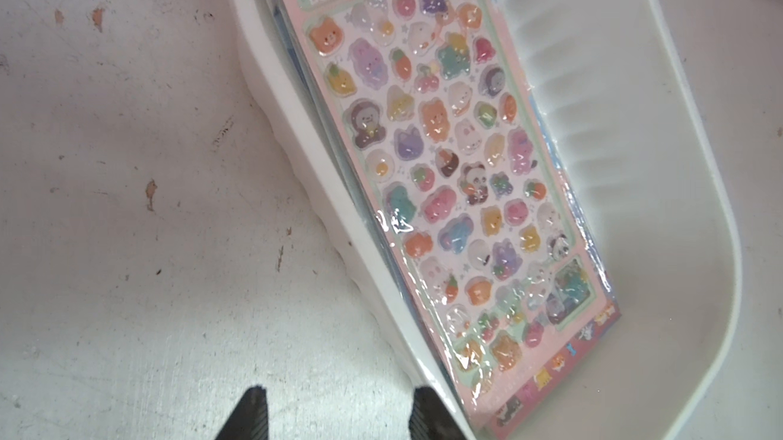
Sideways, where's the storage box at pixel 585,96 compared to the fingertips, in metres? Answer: Right: 0.127 m.
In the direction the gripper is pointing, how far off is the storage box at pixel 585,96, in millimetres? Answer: 138 mm.
